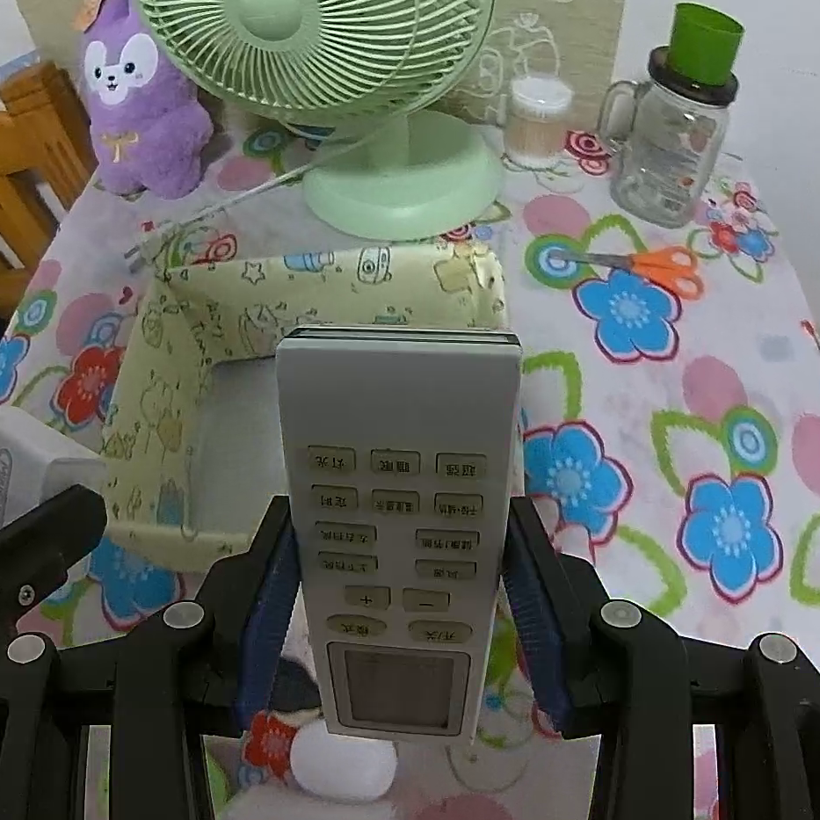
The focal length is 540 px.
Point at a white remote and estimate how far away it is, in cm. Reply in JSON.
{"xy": [394, 422], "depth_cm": 9.6}
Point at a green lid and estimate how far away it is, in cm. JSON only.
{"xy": [706, 37], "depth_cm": 26.7}
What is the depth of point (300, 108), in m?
0.293
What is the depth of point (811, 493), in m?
0.284
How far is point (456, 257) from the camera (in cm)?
27.3
